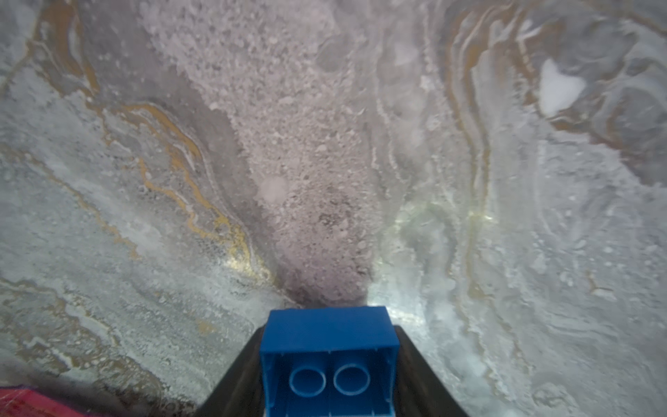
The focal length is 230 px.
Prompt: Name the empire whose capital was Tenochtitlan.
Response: The Aztec Empire

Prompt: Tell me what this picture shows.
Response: A blue toy building brick sits between dark gripper fingers above a grey, stone-patterned surface with brownish veins, with part of something red in the lower left corner.

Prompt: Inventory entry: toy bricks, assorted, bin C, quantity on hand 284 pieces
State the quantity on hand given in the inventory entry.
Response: The quantity on hand is 284 pieces.

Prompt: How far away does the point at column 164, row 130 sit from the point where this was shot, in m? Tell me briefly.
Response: Close to 0.095 m.

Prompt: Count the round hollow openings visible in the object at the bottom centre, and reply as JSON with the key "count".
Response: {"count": 2}

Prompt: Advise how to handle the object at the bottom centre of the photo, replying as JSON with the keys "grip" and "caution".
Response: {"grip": "Hold it by two opposite flat sides with moderate, even pressure", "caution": "Keep it level and avoid twisting so that it does not slip"}

